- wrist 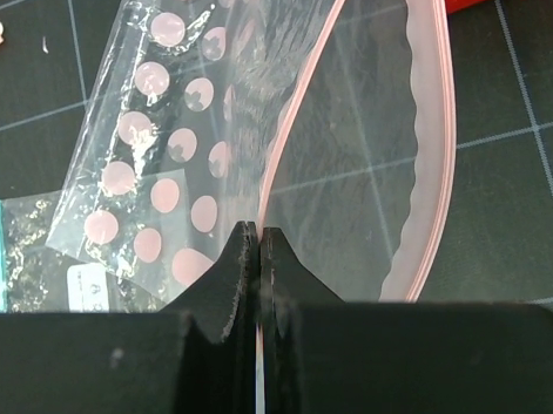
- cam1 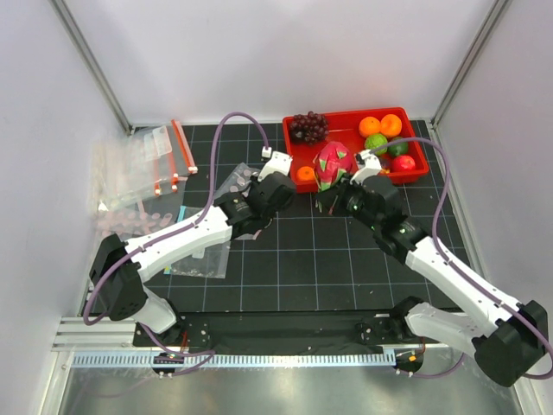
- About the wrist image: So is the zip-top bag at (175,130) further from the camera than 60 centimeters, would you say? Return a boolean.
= False
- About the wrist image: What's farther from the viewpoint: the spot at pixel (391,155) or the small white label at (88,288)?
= small white label at (88,288)
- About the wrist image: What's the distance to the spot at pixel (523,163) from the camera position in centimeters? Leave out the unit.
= 29.9
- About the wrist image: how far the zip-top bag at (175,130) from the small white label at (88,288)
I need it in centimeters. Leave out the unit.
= 14.2
